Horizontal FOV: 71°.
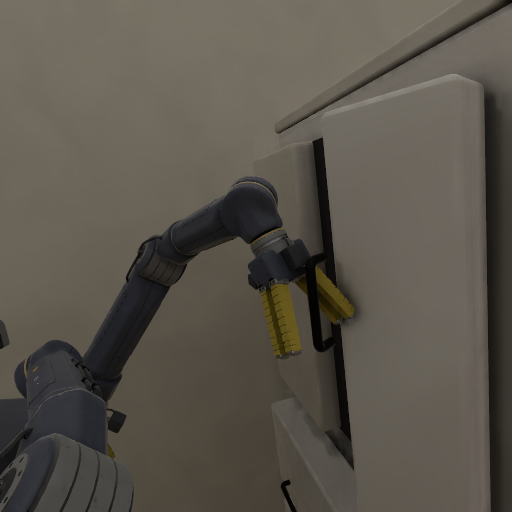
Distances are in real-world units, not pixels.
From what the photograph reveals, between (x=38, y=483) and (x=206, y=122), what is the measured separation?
1288 mm

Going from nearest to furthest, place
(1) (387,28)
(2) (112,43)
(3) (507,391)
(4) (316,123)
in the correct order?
1. (3) (507,391)
2. (4) (316,123)
3. (2) (112,43)
4. (1) (387,28)

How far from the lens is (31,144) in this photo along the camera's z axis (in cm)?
121.2

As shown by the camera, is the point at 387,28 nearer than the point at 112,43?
No

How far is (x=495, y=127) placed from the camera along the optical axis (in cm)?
50.1

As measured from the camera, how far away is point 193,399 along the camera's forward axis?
1500mm

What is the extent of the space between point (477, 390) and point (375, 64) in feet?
2.045

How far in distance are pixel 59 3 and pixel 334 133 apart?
1193mm

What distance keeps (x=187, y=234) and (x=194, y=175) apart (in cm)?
74.6

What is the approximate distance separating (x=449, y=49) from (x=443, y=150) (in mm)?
226

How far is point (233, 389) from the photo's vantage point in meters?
1.544

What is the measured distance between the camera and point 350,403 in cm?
64.0

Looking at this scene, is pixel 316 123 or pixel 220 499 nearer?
pixel 316 123

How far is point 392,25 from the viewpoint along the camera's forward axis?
4.975ft

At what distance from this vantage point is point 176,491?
153.6cm

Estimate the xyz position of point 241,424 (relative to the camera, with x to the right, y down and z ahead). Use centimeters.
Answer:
(-6.4, 74.8, 157.8)

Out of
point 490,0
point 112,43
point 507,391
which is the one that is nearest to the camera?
point 490,0

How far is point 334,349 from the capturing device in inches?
39.62

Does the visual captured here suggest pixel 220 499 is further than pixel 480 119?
Yes

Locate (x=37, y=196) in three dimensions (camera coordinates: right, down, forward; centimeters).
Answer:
(-76.1, -20.7, 123.8)

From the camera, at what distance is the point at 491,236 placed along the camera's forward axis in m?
0.536

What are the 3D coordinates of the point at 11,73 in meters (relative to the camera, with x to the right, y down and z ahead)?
(-0.805, -0.601, 1.169)

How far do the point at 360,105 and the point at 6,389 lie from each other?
1.495 meters
